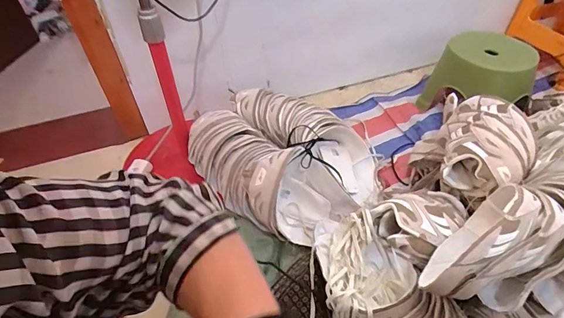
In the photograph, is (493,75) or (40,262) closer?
(40,262)

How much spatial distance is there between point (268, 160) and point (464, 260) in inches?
18.71

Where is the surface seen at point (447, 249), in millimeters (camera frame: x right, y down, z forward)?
(309, 169, 682)

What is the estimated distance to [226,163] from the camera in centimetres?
103.7

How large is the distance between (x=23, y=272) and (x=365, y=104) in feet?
4.395

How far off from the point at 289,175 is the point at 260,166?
0.293 feet

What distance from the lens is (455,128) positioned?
816mm

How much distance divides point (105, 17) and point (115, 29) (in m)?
0.070

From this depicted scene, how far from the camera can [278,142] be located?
3.417 feet

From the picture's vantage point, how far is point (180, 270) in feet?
0.898

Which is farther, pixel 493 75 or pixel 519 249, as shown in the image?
pixel 493 75

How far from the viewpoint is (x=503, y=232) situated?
22.25 inches

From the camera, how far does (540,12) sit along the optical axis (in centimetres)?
160.2

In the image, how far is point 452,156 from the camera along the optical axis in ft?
2.476

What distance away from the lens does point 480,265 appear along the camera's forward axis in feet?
1.876

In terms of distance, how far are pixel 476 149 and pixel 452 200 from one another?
0.457ft

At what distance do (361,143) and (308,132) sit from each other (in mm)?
167

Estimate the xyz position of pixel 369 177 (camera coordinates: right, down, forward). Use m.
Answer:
(0.237, 0.050, 0.993)

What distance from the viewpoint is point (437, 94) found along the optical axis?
1284 mm

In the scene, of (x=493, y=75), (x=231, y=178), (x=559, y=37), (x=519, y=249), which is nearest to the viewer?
(x=519, y=249)

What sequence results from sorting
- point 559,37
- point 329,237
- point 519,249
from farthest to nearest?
1. point 559,37
2. point 329,237
3. point 519,249

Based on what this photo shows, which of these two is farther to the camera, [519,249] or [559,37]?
[559,37]

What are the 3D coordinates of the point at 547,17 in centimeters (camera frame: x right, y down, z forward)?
(117.0, -62.3, 160.7)
